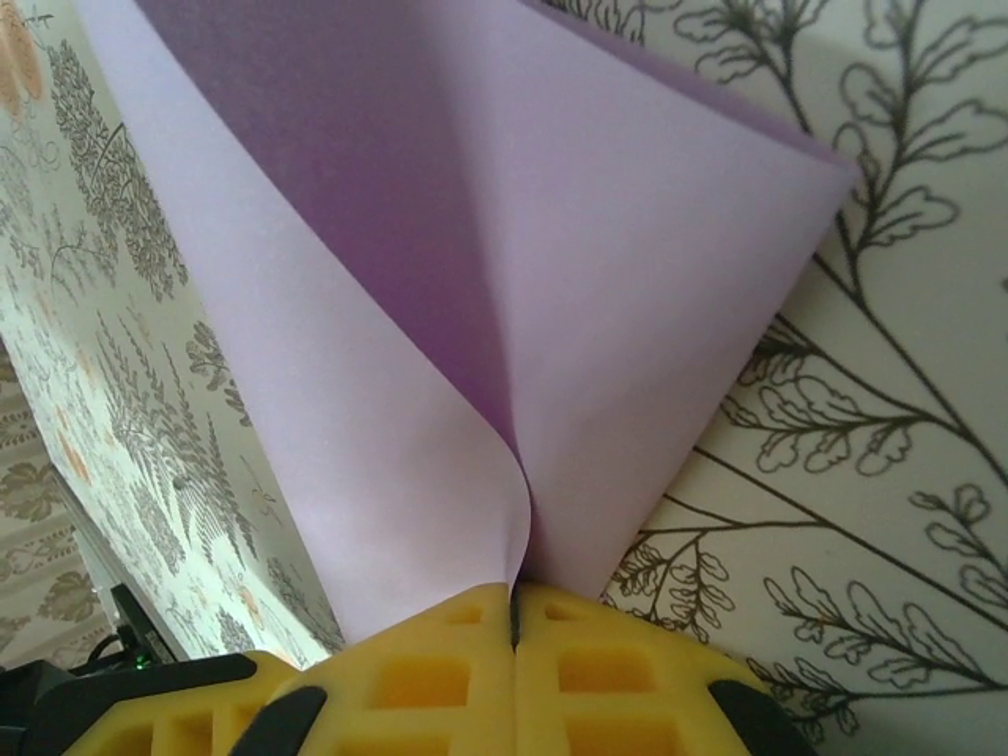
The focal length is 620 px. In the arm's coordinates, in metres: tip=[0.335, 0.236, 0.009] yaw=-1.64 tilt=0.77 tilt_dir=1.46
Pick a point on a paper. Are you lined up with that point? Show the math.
Paper: pixel (547, 219)
Spot straight below the gripper: (524, 605)
Offset right in the picture ≈ 0.008 m
Offset up in the picture ≈ 0.059 m
Picture right, in the arm's axes = (cos(yaw), sin(yaw)) = (cos(-1.64), sin(-1.64)) = (-0.069, -0.998)
Picture up, in the arm's axes = (-sin(yaw), cos(yaw)) = (0.998, -0.069)
Move = offset right * picture right + offset up * picture up = 0.008 * (-0.069, -0.998) + 0.059 * (0.998, -0.069) = (0.058, -0.012) m
Target = tip + move = (0.335, 0.236) + (0.058, -0.012) = (0.393, 0.224) m
Length of the move = sqrt(0.058^2 + (-0.012)^2) = 0.059 m
Lined up (within 0.02 m)? 0.059 >= 0.02, so no
